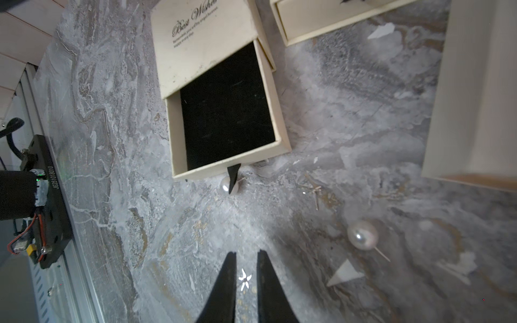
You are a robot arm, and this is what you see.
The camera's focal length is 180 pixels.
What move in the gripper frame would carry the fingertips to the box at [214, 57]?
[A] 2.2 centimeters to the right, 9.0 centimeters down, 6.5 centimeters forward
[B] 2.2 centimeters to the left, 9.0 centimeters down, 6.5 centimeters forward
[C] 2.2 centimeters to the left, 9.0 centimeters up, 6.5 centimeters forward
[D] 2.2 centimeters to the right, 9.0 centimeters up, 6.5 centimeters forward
C
